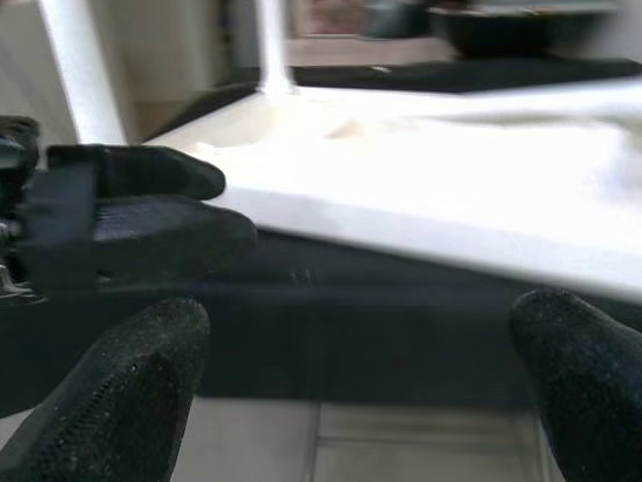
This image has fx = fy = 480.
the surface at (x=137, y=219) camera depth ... 15.9 centimeters
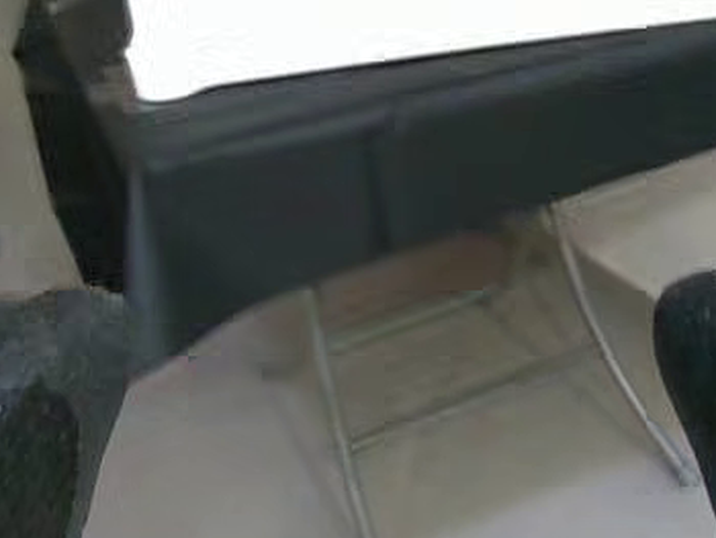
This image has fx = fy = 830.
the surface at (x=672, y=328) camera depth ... 9.6 centimeters
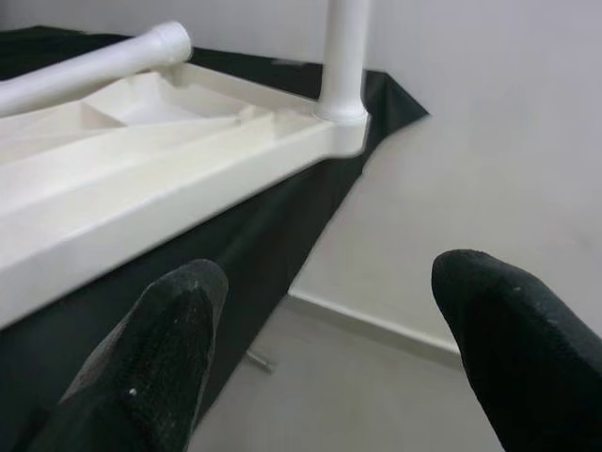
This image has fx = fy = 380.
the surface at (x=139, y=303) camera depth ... 7.6 centimeters
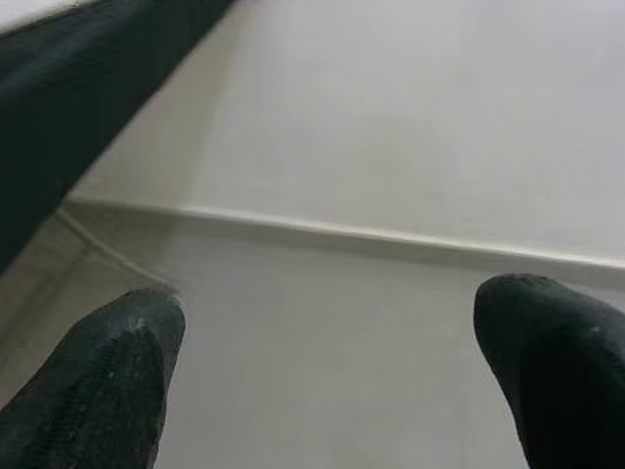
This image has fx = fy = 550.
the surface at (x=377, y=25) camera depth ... 88.5 centimeters
